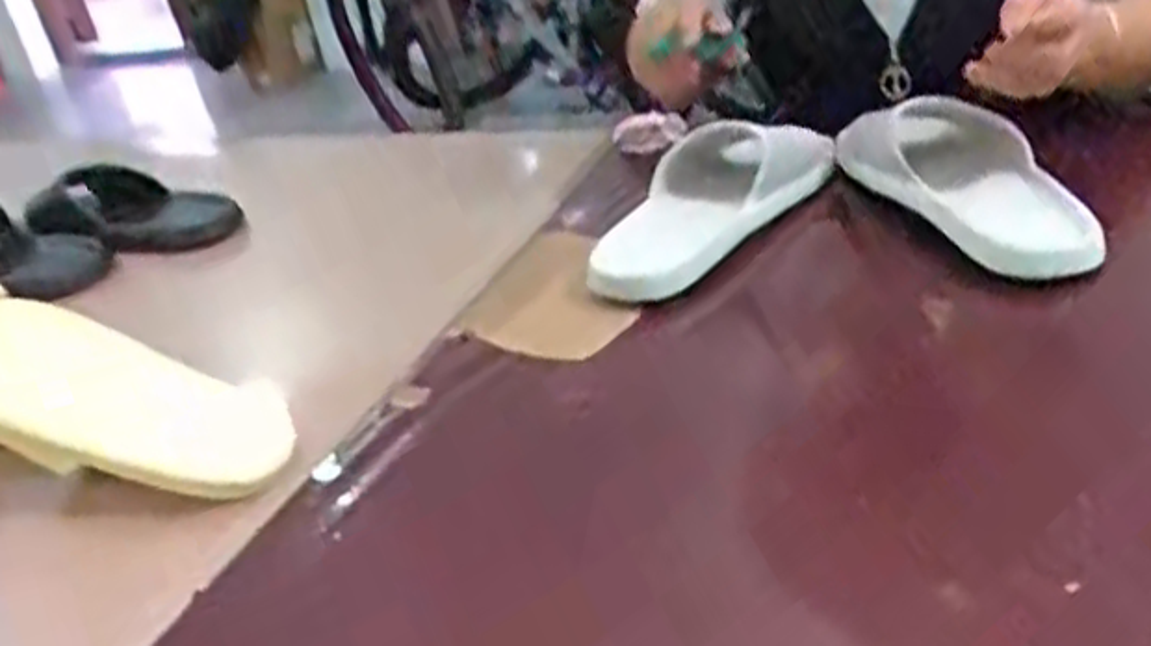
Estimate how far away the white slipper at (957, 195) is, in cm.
87.4
